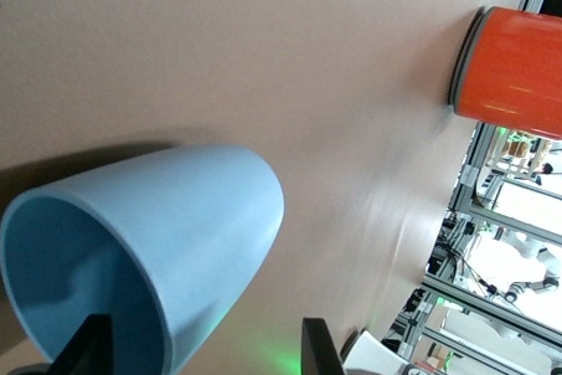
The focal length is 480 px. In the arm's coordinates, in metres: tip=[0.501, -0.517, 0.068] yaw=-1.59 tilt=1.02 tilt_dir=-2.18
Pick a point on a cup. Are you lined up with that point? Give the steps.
Cup: pixel (154, 240)
Going straight down, the gripper lands at: (104, 290)
Offset right in the picture ≈ -0.004 m
Offset up in the picture ≈ 0.049 m
Picture right, in the arm's axes = (cos(yaw), sin(yaw)) = (cos(-1.59), sin(-1.59)) = (-0.019, -1.000)
Picture up, in the arm's axes = (-sin(yaw), cos(yaw)) = (1.000, -0.019)
Move = offset right * picture right + offset up * picture up = -0.004 * (-0.019, -1.000) + 0.049 * (1.000, -0.019) = (0.049, 0.003) m
Target = tip + move = (0.501, -0.517) + (0.049, 0.003) = (0.550, -0.514) m
Distance to move = sqrt(0.049^2 + 0.003^2) = 0.049 m
Lined up (within 0.02 m)? 0.049 >= 0.02, so no
